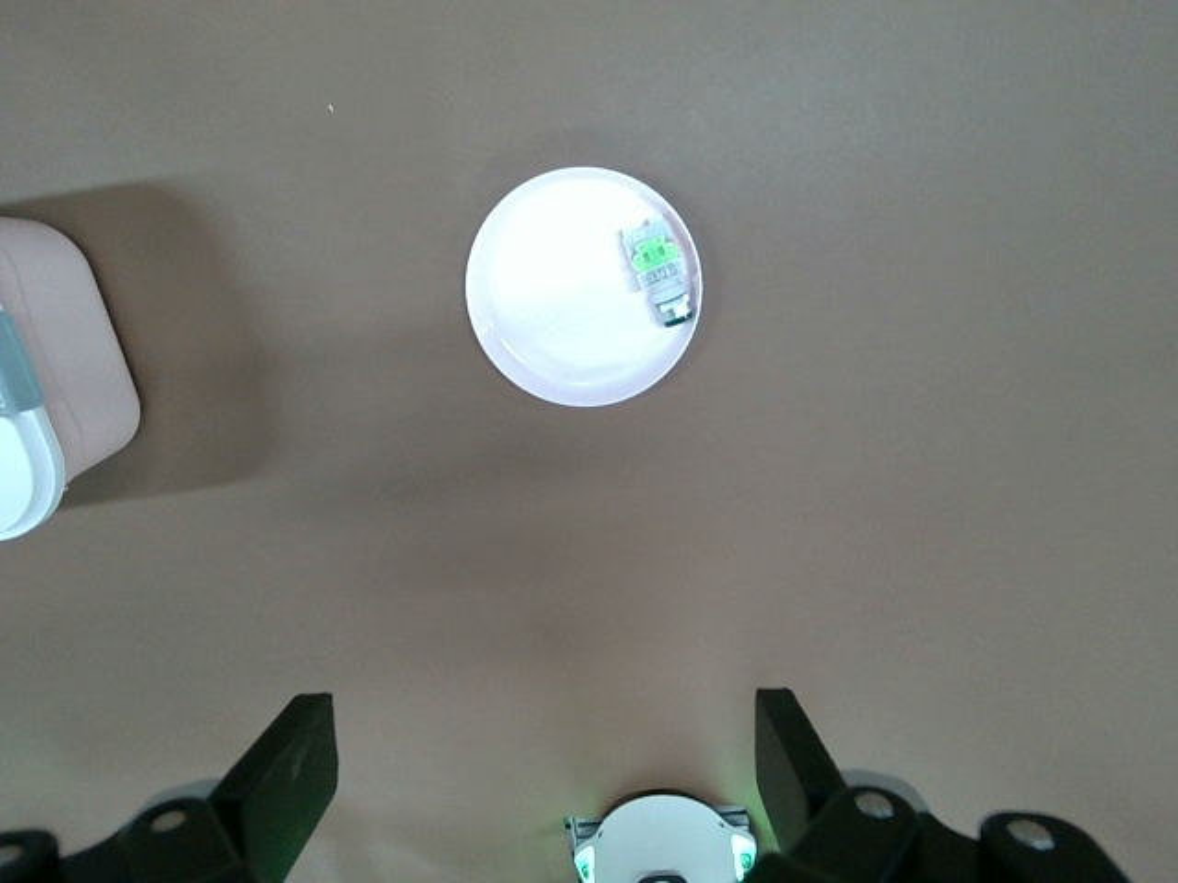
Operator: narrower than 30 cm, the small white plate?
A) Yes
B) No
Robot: A) Yes
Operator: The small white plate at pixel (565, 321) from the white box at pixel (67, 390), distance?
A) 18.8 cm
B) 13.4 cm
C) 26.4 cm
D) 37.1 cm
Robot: D) 37.1 cm
